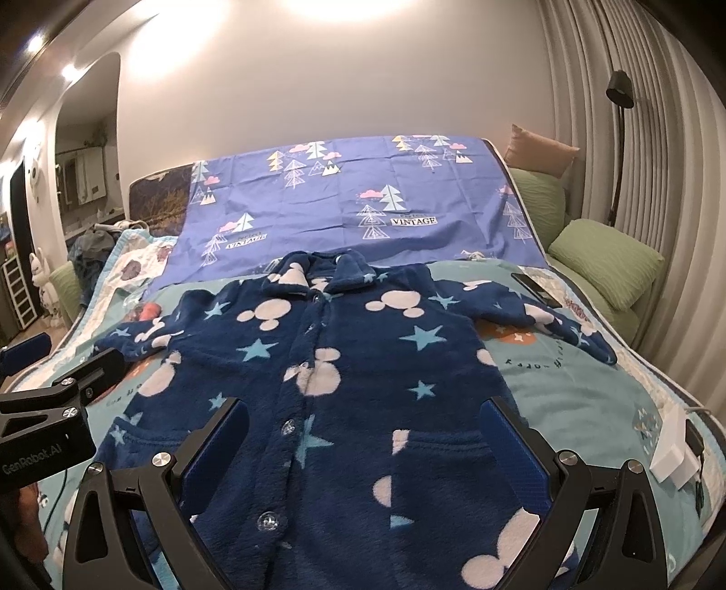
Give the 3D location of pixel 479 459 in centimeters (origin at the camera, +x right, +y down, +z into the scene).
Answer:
(8.7, 10.6, 18.2)

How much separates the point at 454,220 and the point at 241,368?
87.2 cm

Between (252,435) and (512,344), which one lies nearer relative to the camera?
(252,435)

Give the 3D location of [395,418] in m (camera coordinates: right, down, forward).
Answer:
(0.026, 0.084, 0.228)

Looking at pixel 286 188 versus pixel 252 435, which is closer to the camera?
pixel 252 435

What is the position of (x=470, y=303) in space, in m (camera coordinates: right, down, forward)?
(0.150, -0.023, 0.382)

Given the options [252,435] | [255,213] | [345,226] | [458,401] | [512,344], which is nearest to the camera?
[252,435]

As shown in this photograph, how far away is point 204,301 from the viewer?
17.67 inches

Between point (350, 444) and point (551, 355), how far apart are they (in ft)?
0.978

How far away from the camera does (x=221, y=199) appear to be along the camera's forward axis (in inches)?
41.83

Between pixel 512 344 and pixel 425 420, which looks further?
pixel 512 344

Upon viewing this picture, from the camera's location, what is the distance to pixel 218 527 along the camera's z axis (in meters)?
0.133

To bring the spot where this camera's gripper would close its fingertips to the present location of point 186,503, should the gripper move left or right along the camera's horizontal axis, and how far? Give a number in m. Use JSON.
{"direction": "left", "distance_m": 0.051}

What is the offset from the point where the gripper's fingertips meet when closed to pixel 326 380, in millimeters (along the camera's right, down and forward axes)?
(-39, 23, 139)

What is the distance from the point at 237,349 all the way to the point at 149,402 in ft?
0.443

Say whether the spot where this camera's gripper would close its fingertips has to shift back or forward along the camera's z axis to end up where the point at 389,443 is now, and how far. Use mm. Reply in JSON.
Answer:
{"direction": "forward", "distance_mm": 77}

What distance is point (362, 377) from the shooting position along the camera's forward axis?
0.276 m

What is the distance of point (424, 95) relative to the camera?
3.410ft

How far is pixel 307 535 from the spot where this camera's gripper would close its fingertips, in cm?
11.2

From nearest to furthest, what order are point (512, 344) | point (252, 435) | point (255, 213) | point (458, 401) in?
point (252, 435)
point (458, 401)
point (512, 344)
point (255, 213)

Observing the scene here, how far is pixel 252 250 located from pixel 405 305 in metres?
0.645

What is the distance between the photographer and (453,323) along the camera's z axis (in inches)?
13.64

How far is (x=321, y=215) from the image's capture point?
93.2 cm

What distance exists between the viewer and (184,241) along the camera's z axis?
974mm

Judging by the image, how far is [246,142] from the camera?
1117mm

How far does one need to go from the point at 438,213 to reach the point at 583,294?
1.917ft

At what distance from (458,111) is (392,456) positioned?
1.524m
